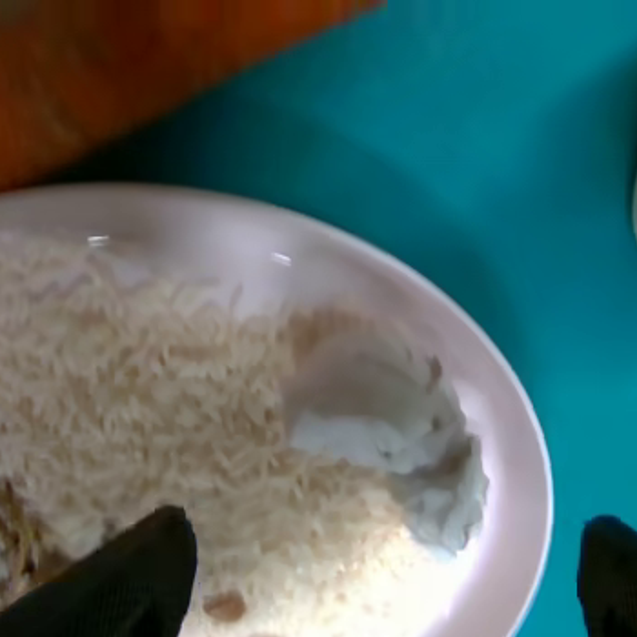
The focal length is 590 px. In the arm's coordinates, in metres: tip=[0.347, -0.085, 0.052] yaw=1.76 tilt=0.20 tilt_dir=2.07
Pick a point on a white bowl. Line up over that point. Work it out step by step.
White bowl: pixel (235, 239)
Where the gripper would land: (363, 458)
Error right in the picture ≈ -0.022 m
Error up in the picture ≈ 0.040 m
Picture right, in the arm's axes = (cos(yaw), sin(yaw)) = (cos(1.76), sin(1.76)) = (-0.188, 0.982)
Picture up, in the arm's axes = (-sin(yaw), cos(yaw)) = (-0.982, -0.188)
Move = error right * picture right + error up * picture up = -0.022 * (-0.188, 0.982) + 0.040 * (-0.982, -0.188) = (-0.035, -0.029) m
New position = tip + move = (0.347, -0.085) + (-0.035, -0.029) = (0.312, -0.114) m
Distance to move = sqrt((-0.035)^2 + (-0.029)^2) = 0.045 m
Already lined up (within 0.02 m)? 0.045 >= 0.02, so no
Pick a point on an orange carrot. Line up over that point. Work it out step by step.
Orange carrot: pixel (6, 82)
Where the gripper would land: (363, 458)
Error right in the picture ≈ -0.051 m
Error up in the picture ≈ 0.068 m
Picture right, in the arm's axes = (cos(yaw), sin(yaw)) = (cos(1.76), sin(1.76)) = (-0.188, 0.982)
Picture up, in the arm's axes = (-sin(yaw), cos(yaw)) = (-0.982, -0.188)
Move = error right * picture right + error up * picture up = -0.051 * (-0.188, 0.982) + 0.068 * (-0.982, -0.188) = (-0.057, -0.063) m
New position = tip + move = (0.347, -0.085) + (-0.057, -0.063) = (0.290, -0.148) m
Distance to move = sqrt((-0.057)^2 + (-0.063)^2) = 0.085 m
Already lined up (within 0.02 m)? 0.085 >= 0.02, so no
